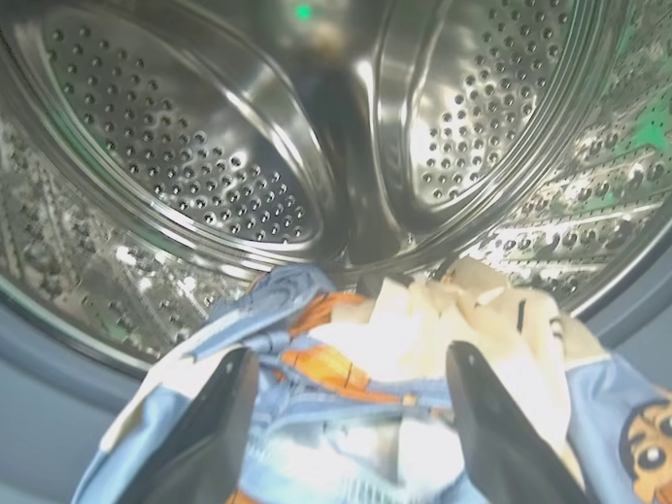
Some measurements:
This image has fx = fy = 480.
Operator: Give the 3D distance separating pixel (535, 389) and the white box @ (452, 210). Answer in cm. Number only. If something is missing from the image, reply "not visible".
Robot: not visible
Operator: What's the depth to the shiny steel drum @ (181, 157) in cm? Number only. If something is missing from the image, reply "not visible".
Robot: 43.6
